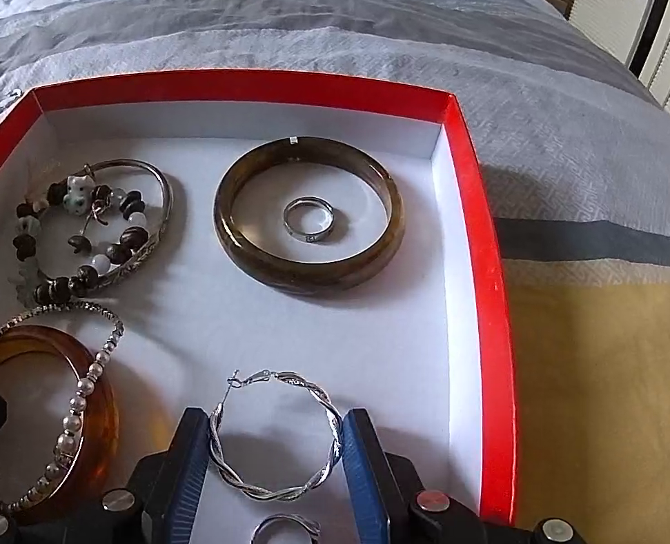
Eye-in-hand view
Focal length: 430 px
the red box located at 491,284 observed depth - 5in
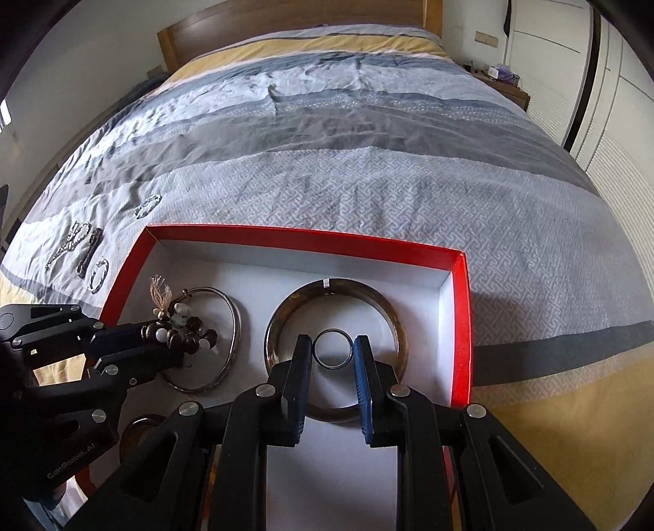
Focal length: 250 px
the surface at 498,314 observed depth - 5in
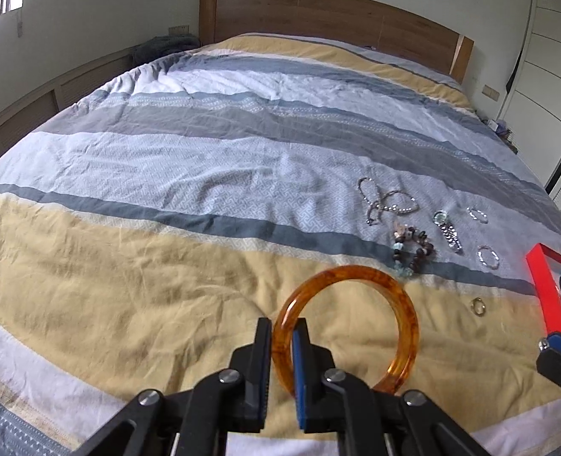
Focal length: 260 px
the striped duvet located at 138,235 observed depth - 9in
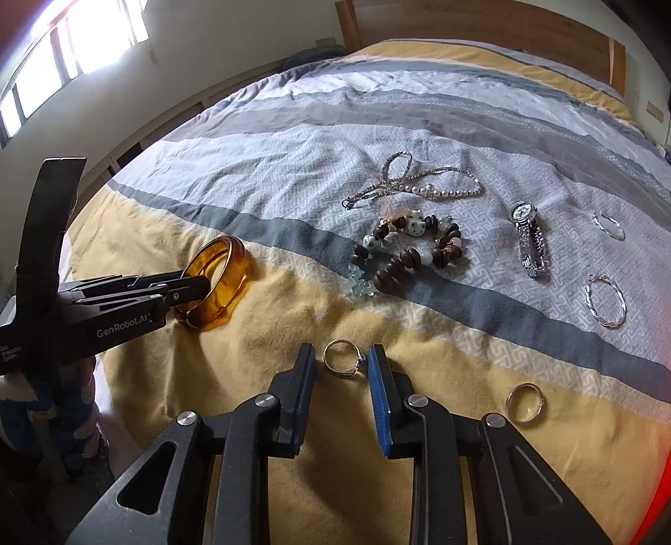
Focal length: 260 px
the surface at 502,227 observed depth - 6in
